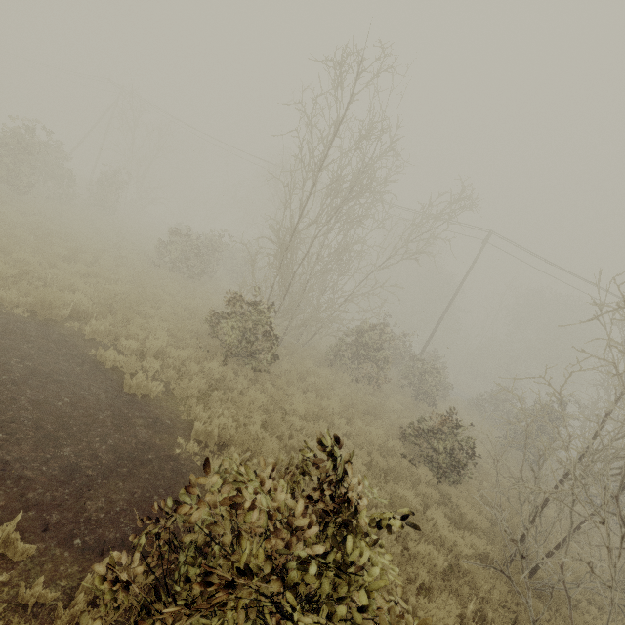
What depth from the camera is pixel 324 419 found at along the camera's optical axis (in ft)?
30.0

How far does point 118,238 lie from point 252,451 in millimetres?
18767

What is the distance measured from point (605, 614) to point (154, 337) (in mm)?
12869

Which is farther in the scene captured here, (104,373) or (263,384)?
(263,384)

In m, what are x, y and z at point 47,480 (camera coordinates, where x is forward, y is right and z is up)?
(4.13, -3.51, -2.23)

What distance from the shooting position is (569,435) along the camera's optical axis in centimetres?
675

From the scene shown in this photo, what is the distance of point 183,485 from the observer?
5.12m

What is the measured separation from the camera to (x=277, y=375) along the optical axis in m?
11.4

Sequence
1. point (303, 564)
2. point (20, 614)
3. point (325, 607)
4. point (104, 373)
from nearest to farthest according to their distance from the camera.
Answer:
point (303, 564)
point (325, 607)
point (20, 614)
point (104, 373)

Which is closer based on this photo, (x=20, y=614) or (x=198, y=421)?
(x=20, y=614)

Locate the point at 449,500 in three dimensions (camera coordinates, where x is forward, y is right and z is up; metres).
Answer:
(8.69, 3.81, -5.23)

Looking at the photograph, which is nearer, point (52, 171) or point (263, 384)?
point (263, 384)

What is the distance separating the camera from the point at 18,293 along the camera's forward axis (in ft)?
26.1

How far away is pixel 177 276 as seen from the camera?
655 inches

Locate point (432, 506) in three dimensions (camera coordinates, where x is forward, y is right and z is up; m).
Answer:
(7.86, 3.01, -4.88)

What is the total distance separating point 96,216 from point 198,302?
15.6 m

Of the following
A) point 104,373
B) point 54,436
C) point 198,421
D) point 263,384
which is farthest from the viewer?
point 263,384

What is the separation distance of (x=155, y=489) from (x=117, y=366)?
143 inches

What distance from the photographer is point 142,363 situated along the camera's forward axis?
740 cm

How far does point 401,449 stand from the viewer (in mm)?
9688

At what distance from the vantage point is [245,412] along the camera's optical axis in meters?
7.29
